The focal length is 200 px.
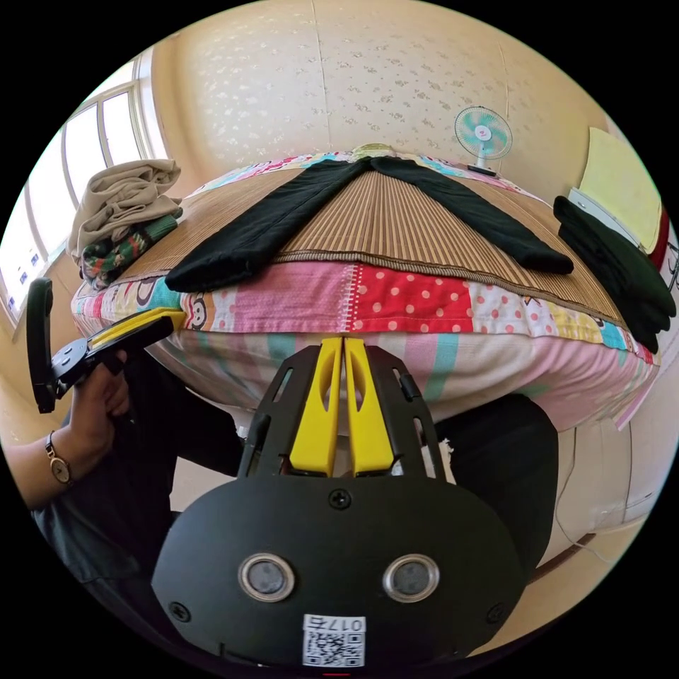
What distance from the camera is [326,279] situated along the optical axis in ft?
0.558

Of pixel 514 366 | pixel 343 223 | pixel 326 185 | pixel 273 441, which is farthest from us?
pixel 326 185

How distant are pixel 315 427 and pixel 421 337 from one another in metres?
0.121

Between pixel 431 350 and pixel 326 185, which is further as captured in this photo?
pixel 326 185

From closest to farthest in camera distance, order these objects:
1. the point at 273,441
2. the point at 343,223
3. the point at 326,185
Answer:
the point at 273,441 < the point at 343,223 < the point at 326,185

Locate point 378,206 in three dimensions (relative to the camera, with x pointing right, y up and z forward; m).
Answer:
(0.061, 0.225, 0.269)

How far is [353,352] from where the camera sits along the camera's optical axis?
4.27 inches

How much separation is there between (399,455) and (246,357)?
187mm

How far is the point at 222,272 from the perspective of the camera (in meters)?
0.162

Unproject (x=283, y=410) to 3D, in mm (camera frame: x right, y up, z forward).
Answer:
(-23, -25, 75)

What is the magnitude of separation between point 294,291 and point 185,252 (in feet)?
0.802

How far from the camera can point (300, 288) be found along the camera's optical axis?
0.563ft

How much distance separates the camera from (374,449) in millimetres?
63

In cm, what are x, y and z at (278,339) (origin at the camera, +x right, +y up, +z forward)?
(-5.7, 0.8, 17.8)

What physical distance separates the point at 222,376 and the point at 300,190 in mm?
398

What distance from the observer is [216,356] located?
214 mm

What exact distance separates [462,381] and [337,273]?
0.494 feet

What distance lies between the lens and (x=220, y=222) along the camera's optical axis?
30.6 cm

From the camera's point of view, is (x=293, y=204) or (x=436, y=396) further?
(x=293, y=204)

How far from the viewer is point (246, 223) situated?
246mm

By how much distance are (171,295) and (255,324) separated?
0.146 metres

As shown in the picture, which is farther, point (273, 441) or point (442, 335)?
point (442, 335)

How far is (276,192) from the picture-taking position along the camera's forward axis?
34.9cm
